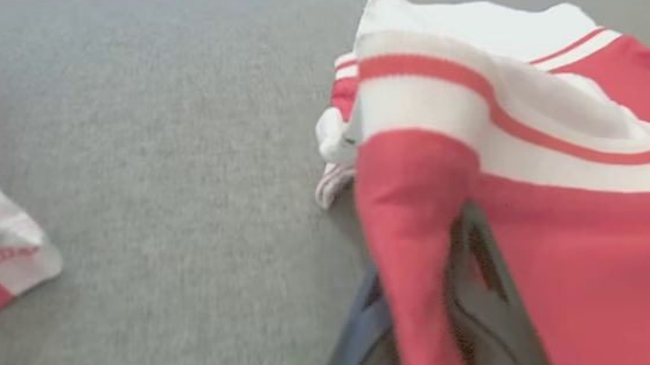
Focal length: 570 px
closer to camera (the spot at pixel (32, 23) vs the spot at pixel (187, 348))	The spot at pixel (187, 348).
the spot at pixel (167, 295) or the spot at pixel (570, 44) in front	The spot at pixel (167, 295).
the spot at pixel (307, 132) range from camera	0.24 m.
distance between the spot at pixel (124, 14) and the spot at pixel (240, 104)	0.12 m.
